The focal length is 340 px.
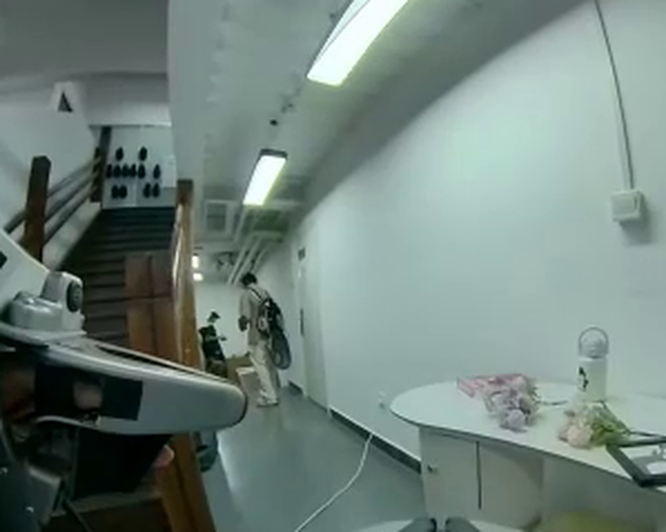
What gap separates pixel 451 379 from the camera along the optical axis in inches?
60.29

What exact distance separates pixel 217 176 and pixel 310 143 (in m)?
1.185

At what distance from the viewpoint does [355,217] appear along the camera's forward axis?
2741 mm

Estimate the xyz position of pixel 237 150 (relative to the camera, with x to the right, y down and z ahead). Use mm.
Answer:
(-907, -1082, 3335)

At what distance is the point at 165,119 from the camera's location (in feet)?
15.149

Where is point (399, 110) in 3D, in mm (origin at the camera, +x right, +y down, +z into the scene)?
(380, -1017, 2176)

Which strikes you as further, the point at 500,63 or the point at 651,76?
the point at 500,63

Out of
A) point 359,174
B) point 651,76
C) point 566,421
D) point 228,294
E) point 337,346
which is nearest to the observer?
point 566,421

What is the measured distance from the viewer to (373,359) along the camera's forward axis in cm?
241.1

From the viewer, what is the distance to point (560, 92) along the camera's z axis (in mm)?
1045

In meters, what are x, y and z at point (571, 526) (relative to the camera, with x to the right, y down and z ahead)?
(0.597, 0.674, 0.554)

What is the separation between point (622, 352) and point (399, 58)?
216.1 centimetres

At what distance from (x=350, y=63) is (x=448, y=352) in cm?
152.4

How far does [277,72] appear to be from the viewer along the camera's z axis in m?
2.317

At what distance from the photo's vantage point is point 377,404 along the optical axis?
234.5cm

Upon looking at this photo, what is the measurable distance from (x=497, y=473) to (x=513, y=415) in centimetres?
23.2

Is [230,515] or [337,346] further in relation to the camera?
[337,346]

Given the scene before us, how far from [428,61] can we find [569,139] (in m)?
1.206

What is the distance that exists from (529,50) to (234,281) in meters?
4.678

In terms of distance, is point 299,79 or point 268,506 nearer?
point 268,506

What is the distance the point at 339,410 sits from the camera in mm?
3137

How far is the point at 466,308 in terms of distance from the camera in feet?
4.787

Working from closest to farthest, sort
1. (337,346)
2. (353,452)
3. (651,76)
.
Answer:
(651,76) < (353,452) < (337,346)
